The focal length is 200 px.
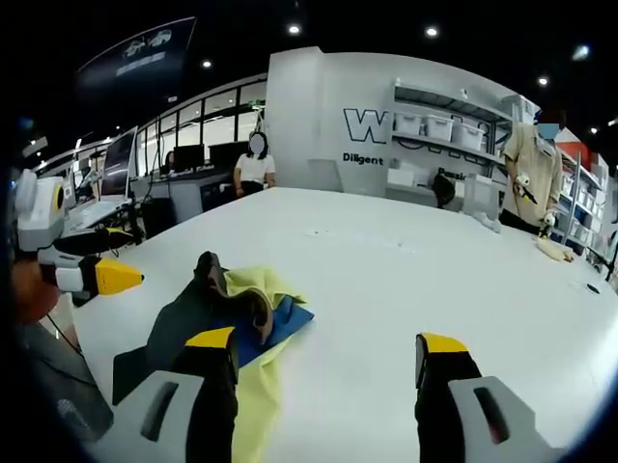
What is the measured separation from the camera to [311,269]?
1.285 ft

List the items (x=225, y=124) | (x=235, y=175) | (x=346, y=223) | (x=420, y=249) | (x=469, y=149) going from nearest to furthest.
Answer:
(x=420, y=249), (x=346, y=223), (x=469, y=149), (x=235, y=175), (x=225, y=124)

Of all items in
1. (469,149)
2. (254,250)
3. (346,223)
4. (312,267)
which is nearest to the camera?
(312,267)

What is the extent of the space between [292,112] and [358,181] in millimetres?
1303

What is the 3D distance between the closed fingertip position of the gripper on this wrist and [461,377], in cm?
8.6

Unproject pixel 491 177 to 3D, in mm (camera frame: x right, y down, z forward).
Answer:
(2269, -871, 1928)

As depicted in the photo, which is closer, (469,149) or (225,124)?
(469,149)

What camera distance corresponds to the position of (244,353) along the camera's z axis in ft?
0.63

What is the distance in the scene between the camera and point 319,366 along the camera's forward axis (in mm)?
204

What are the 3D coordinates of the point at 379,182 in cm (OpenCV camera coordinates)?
(75.6, -76.7, 249.6)

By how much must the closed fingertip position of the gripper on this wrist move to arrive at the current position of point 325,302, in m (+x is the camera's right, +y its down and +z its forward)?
(-0.005, 0.039, 0.181)

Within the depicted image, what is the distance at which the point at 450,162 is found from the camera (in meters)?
2.12

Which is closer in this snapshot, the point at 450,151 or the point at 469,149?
the point at 469,149

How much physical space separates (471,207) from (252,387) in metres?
2.03

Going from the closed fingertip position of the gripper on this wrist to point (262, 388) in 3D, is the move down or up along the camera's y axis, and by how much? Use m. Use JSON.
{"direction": "down", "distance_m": 0.097}

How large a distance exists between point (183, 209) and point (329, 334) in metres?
2.36

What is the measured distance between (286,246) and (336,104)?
2534 mm

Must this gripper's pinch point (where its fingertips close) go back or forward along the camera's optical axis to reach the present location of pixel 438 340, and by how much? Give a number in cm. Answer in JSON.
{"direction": "back", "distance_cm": 4.0}

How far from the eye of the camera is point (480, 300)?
0.30 metres

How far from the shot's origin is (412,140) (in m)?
2.16

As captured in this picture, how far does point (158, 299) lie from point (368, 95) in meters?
2.85

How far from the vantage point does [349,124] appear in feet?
7.61

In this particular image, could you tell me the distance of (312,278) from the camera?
36.6cm

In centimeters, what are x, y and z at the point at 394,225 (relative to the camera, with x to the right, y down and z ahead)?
(24.7, -5.6, 66.2)

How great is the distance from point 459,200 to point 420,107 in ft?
4.23

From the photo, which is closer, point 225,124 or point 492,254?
point 492,254

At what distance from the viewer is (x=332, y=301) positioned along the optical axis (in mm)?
312
